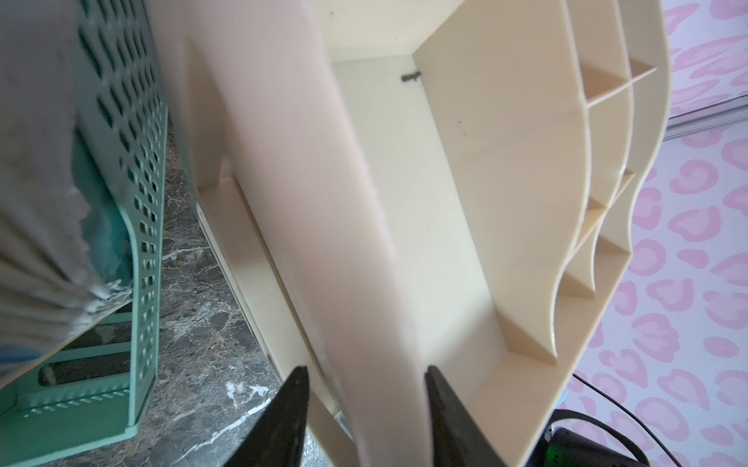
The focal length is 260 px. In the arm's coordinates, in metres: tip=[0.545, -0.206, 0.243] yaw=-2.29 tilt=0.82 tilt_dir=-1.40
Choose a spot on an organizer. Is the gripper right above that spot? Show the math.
Organizer: pixel (58, 420)
Where the gripper would land: (248, 308)
Gap right in the image ≈ -0.121 m
Gap up in the image ≈ -0.056 m
Image right, in the arm's axes = (cos(yaw), sin(yaw)) = (cos(-2.29), sin(-2.29)) = (-0.659, -0.752)
Image up, in the arm's axes = (-sin(yaw), cos(yaw)) = (0.752, -0.659)
Move = gap right × image right + gap up × image up = -0.121 × (-0.659, -0.752) + (-0.056) × (0.752, -0.659) = (0.038, 0.128) m
Goal = tip + move = (0.545, -0.206) + (0.038, 0.128) = (0.583, -0.078) m
Length of the move = √(0.038² + 0.128²) = 0.134 m
Lined up (within 0.02 m)? 0.134 ≥ 0.02, so no
